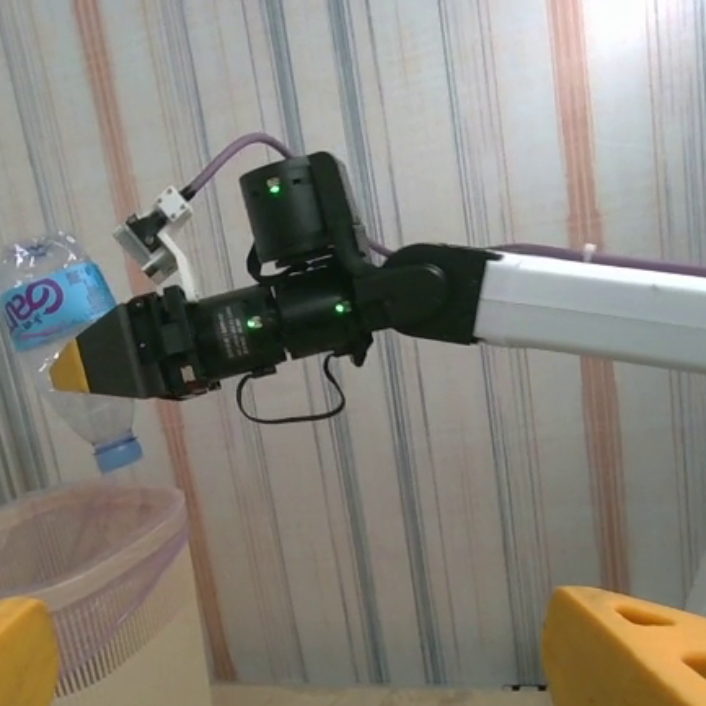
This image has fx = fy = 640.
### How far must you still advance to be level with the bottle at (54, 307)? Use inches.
13.6 inches

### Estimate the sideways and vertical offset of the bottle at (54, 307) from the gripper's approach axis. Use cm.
left by 16.3 centimetres; down by 7.0 centimetres

